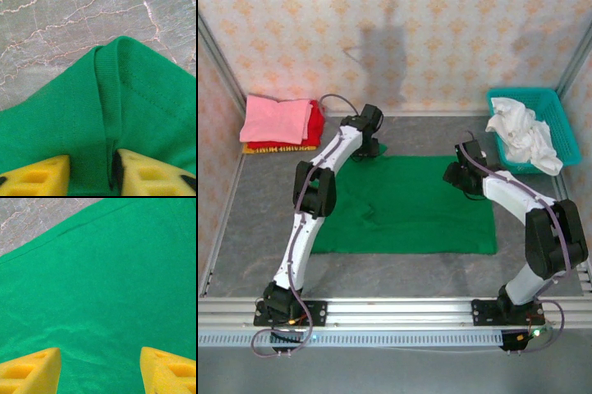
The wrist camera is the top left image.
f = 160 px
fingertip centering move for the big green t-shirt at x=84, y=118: Left: 0.4 centimeters; up: 2.6 centimeters
